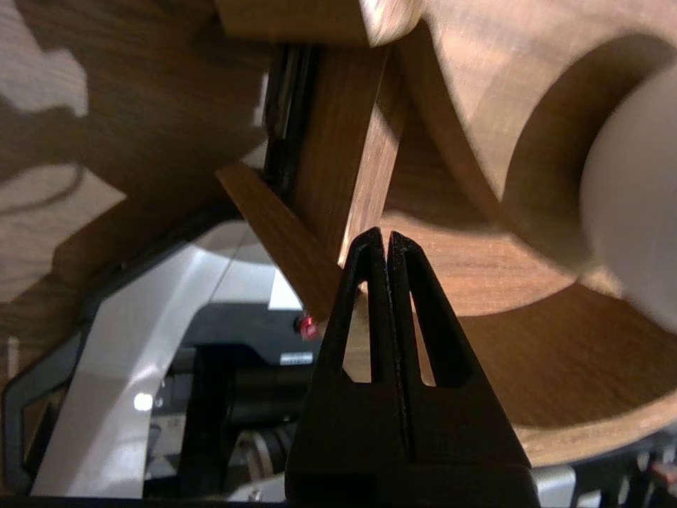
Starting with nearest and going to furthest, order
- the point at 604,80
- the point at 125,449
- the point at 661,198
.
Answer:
the point at 661,198 < the point at 604,80 < the point at 125,449

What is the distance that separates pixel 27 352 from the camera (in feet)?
2.203

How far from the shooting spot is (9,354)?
66.2cm

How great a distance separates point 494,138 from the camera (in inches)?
5.27

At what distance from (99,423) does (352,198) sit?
1.556ft

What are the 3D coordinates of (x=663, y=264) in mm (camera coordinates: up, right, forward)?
(-2, 77, 107)

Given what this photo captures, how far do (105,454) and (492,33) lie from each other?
1.861 ft

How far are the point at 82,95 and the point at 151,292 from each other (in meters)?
0.303

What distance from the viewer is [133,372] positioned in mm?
486

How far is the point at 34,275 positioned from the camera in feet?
2.091

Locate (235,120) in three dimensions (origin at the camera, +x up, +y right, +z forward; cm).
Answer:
(19.4, -14.9, 67.2)

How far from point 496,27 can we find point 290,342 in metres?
0.471

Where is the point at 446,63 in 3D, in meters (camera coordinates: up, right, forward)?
(0.049, 0.028, 0.119)

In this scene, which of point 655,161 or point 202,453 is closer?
point 655,161

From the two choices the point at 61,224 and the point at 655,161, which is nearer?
the point at 655,161

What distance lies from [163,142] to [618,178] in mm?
628

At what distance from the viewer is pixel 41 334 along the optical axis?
669 mm

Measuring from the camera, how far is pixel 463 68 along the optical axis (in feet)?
0.400

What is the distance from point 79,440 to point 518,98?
1.814 feet

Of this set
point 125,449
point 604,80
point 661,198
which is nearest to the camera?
point 661,198

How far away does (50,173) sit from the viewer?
60.3 cm

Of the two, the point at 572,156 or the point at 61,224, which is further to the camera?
the point at 61,224

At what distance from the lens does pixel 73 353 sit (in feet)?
1.560
